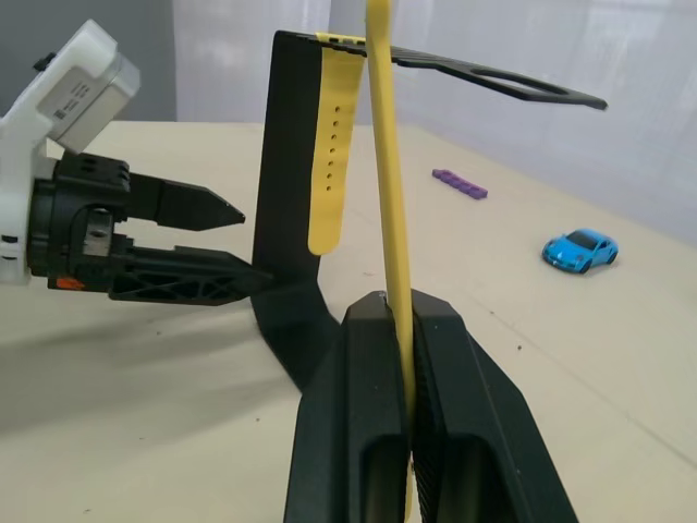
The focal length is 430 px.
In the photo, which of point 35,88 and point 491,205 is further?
point 491,205

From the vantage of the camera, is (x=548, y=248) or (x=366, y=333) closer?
(x=366, y=333)

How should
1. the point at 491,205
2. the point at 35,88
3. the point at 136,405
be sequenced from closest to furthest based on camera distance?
the point at 35,88 → the point at 136,405 → the point at 491,205

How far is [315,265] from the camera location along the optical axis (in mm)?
279

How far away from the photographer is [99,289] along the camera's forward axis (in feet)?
0.64

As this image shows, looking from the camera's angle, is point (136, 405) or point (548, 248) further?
point (548, 248)

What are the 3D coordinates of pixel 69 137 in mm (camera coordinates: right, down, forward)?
(-115, -51, 173)

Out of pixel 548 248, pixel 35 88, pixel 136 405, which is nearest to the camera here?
pixel 35 88

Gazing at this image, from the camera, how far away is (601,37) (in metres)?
0.68

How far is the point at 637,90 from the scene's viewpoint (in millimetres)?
681

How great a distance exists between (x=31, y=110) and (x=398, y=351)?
6.85 inches

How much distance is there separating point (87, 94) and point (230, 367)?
0.492ft

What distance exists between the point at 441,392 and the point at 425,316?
0.050 feet

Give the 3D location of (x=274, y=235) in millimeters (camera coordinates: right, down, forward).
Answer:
(-44, -15, 252)

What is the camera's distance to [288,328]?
0.27 metres

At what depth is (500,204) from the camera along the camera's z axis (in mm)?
577

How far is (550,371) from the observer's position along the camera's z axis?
0.28 metres

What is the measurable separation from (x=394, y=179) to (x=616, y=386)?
0.28m

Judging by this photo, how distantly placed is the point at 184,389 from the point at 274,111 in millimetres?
150

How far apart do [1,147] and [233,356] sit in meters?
0.15

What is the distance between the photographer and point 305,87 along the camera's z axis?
0.21m

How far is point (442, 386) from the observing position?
0.203 ft

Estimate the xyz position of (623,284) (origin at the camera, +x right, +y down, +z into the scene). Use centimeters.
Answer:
(26.9, 2.3, 41.7)
